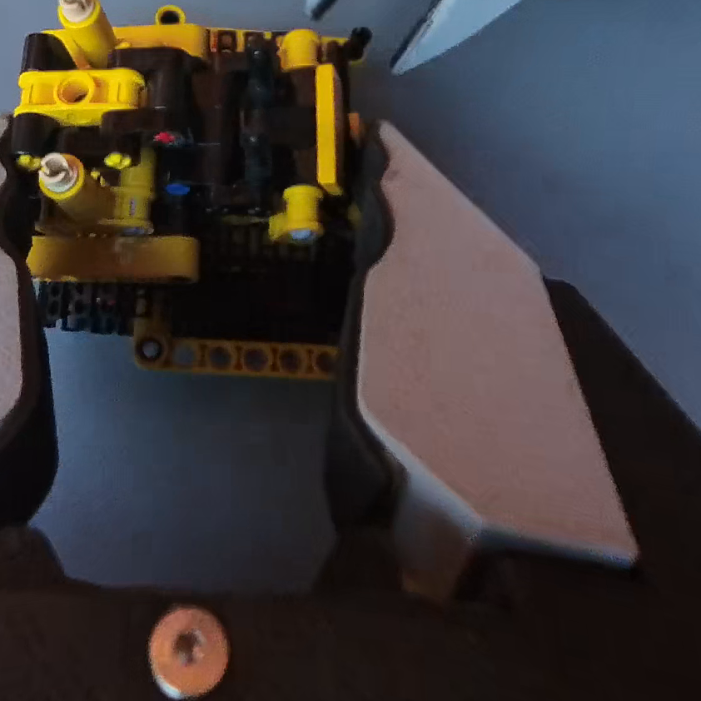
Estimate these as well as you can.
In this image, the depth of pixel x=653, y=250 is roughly 21.7 centimeters.
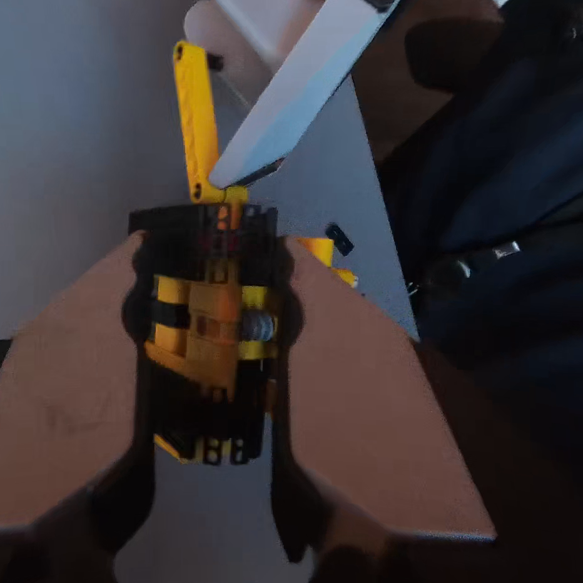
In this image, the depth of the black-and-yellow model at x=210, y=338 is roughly 12.9 centimeters.
